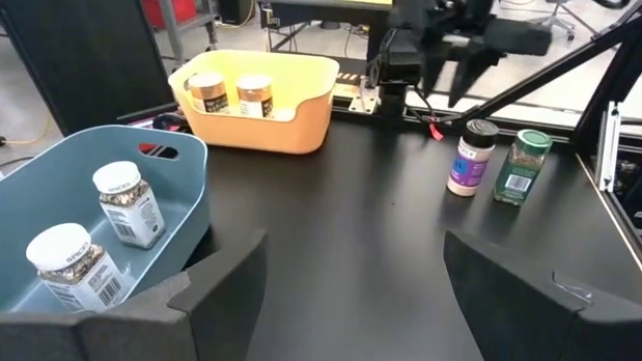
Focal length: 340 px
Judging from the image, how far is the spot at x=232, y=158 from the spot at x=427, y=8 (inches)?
15.6 in

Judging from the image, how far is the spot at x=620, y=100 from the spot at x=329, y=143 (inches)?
19.7 in

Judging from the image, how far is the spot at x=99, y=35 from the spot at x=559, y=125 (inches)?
69.7 in

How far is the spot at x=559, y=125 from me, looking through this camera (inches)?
26.1 in

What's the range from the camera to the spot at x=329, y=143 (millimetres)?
632 mm

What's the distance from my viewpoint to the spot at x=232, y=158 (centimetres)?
59.4 cm

